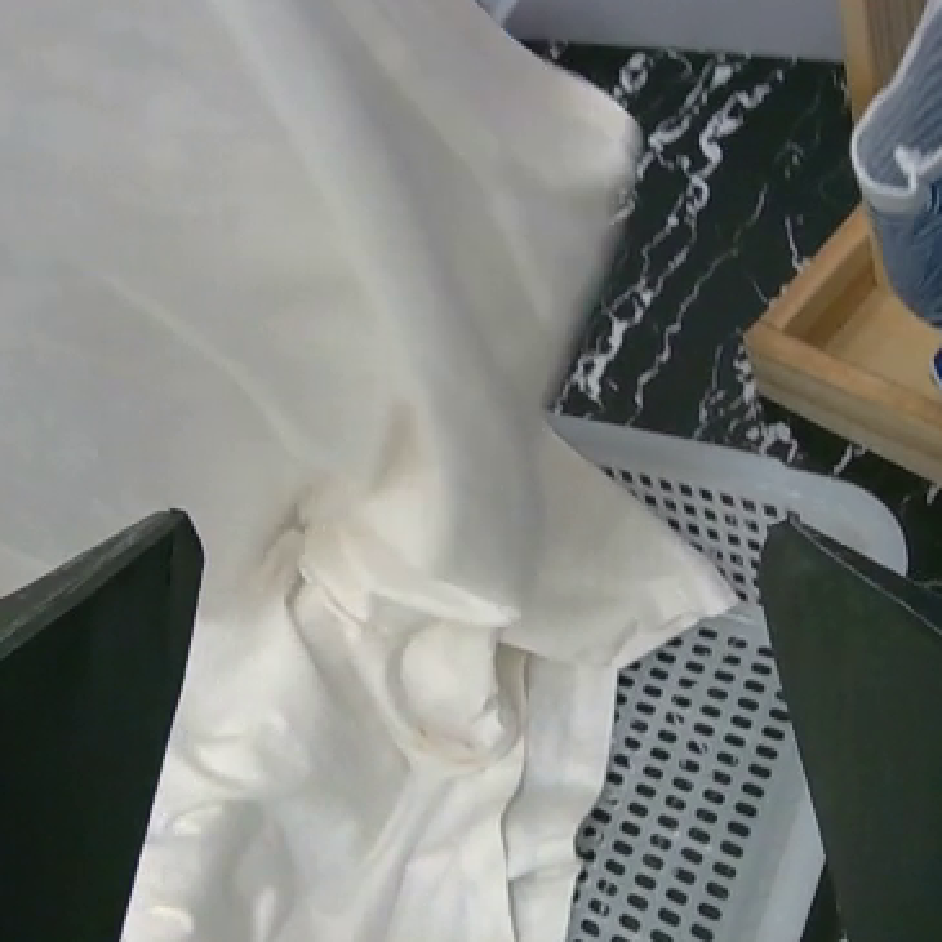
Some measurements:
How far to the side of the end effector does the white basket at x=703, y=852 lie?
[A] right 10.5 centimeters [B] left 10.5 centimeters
A
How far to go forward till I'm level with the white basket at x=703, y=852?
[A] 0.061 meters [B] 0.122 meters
A
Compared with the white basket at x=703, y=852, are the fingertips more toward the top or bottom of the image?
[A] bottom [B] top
B
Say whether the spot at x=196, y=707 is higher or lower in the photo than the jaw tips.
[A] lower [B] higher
A
